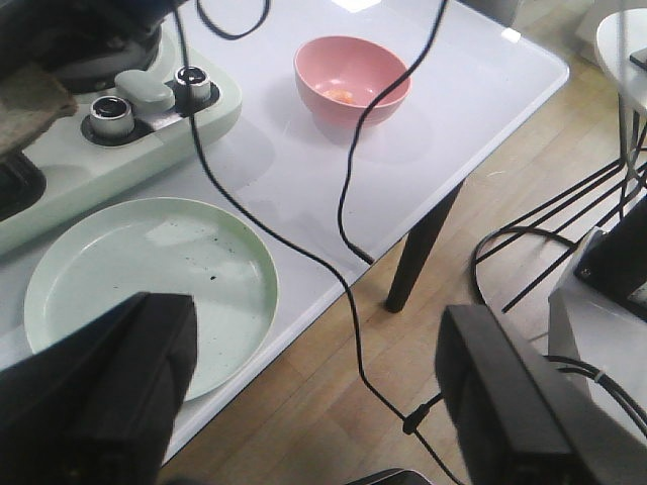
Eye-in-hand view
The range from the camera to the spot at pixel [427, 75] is 27.0 inches.
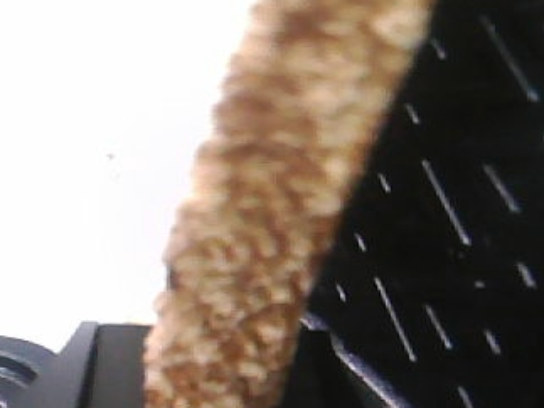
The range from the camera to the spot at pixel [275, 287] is 3.4 inches.
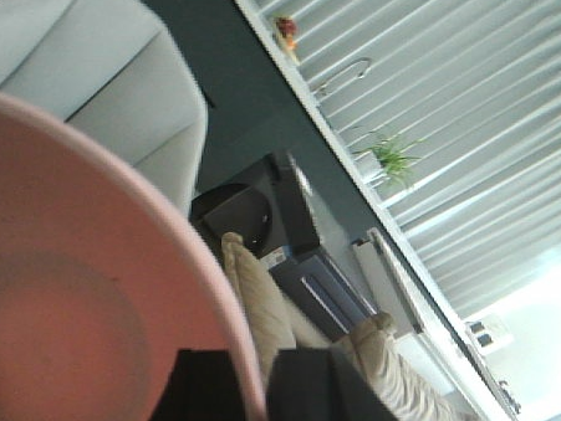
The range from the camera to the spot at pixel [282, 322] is 63.2 inches.
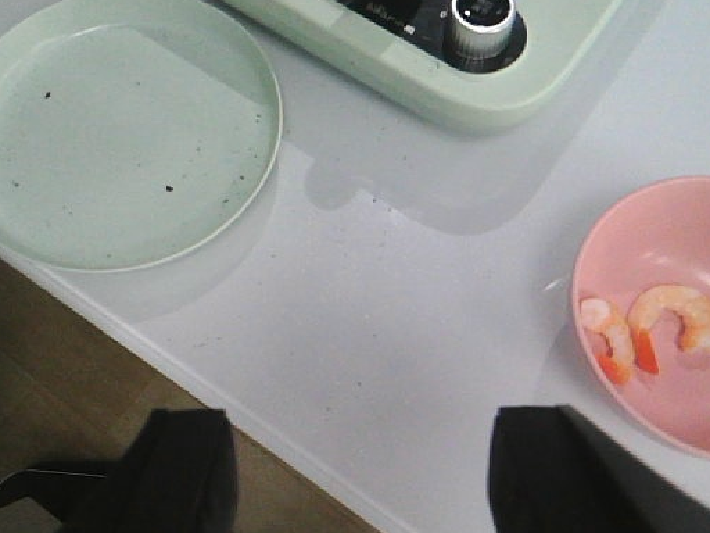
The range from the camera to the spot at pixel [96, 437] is 44.1 inches.
